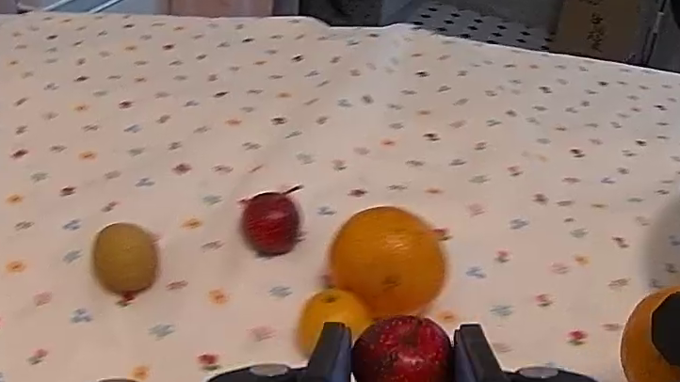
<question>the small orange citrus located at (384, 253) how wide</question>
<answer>42 mm.</answer>
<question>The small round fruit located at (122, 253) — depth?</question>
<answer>245 mm.</answer>
